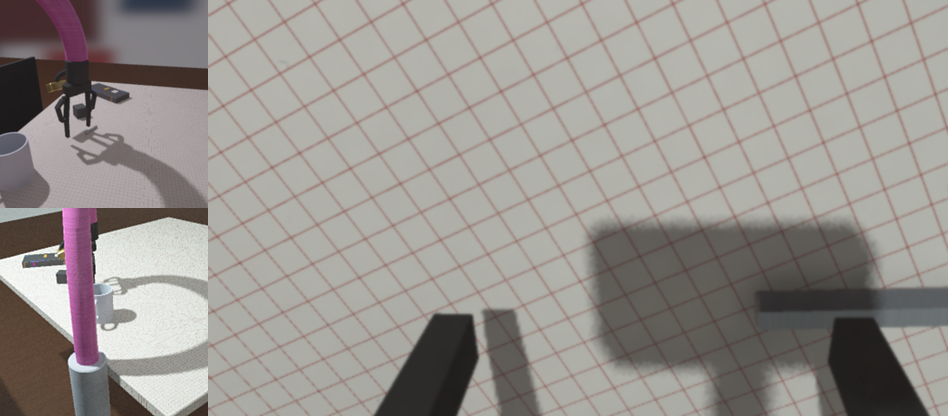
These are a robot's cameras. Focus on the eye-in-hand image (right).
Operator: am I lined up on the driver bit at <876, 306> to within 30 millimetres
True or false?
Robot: false
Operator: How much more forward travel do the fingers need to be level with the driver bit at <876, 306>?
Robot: Something like 1.4 centimetres.
